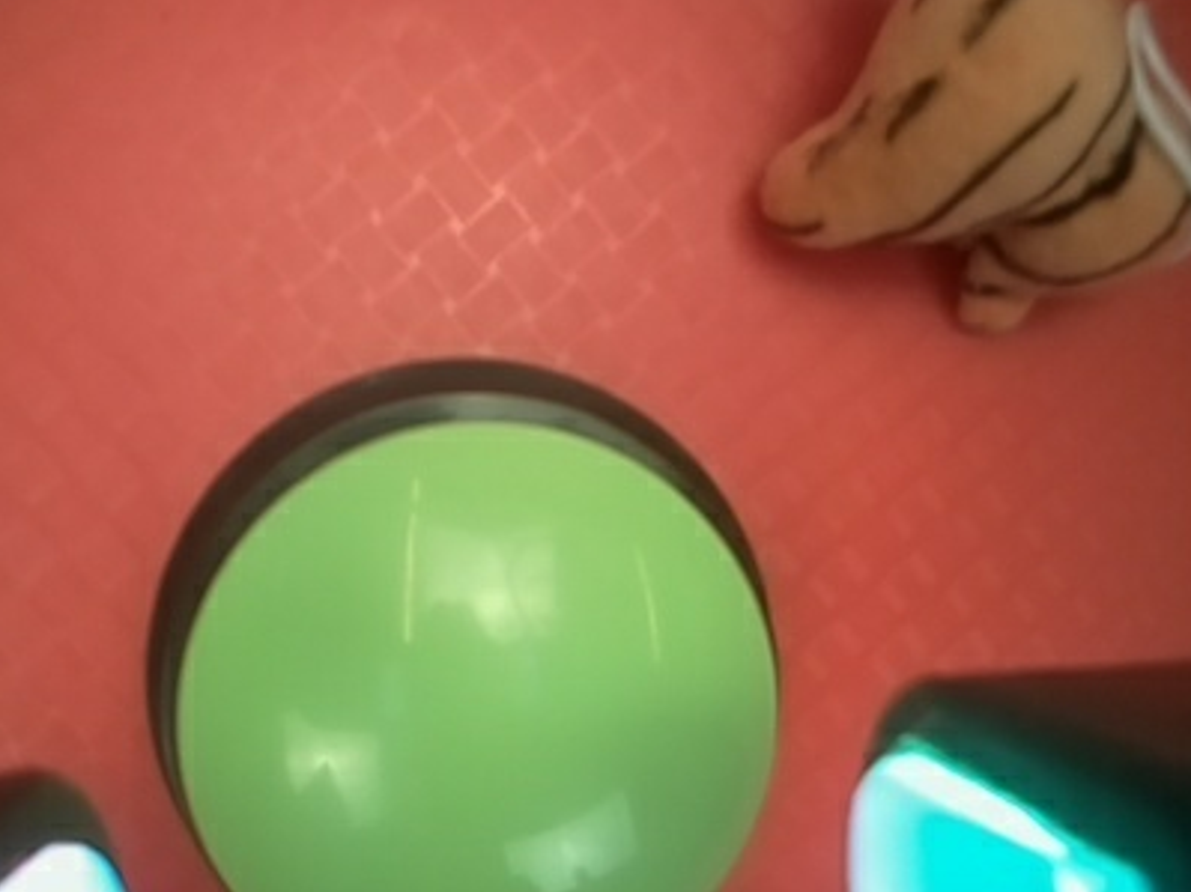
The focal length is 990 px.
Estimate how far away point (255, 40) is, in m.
0.140
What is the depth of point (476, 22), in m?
0.144
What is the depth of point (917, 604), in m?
0.155
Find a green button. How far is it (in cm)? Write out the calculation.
Position in the image: (476, 705)
Opposite edges: (150, 687), (777, 687)
Size in pixels = 777 - 150 = 627 px
Real size ≈ 7.6 cm
Distance from the camera = focal length * real size / size in pixels = 990 * 7.6 / 627 = 12.0 cm
